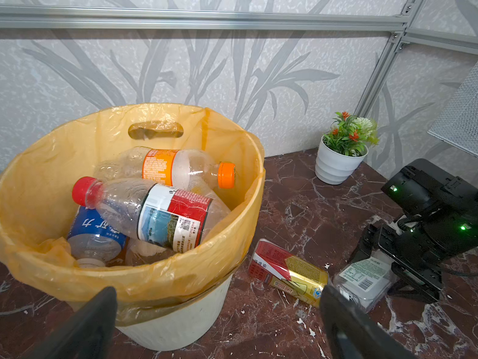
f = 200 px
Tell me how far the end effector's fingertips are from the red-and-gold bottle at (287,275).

33.7cm

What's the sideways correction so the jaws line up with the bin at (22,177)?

left: 19.9cm

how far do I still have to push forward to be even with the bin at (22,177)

13.1cm

